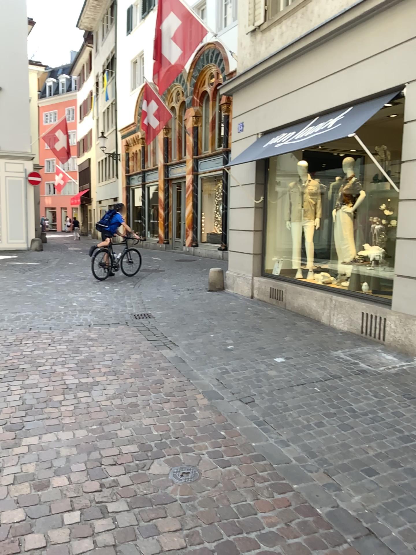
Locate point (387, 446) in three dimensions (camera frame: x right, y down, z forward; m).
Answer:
(1.19, 1.13, 3.08)

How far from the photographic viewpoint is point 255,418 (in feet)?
11.4

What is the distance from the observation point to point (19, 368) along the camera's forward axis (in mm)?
4348

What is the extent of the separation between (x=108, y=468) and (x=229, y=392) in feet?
4.90

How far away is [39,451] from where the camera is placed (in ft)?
9.41

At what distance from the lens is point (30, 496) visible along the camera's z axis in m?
2.41

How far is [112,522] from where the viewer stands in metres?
2.23

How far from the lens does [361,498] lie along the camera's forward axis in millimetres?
2531

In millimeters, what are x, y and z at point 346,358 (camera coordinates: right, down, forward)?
(1423, 845, 4789)

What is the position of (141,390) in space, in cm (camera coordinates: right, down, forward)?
(-58, 97, 394)

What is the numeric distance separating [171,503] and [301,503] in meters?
0.69

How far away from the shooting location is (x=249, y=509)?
2389 mm

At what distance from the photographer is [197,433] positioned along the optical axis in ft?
10.5

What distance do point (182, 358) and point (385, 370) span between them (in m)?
2.02

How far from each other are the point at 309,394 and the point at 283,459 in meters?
1.08

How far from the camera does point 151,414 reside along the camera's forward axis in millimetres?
3477
